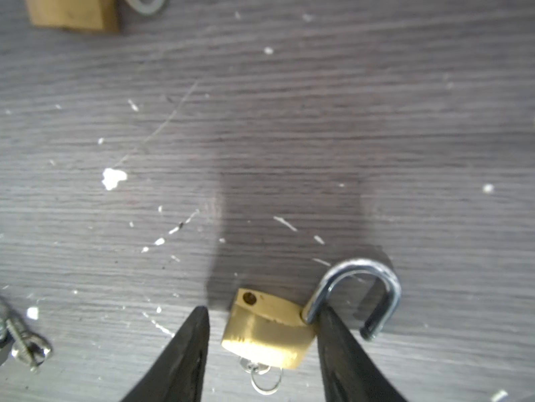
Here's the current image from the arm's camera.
Operator: The distance from the gripper fingertips to the key at 20,340 is what?
A: 8.2 centimeters B: 24.2 centimeters C: 41.5 centimeters D: 14.1 centimeters
Robot: D
Operator: What is the depth value of the brass padlock at 263,330?
A: 5.0 centimeters B: 8.6 centimeters
Robot: B
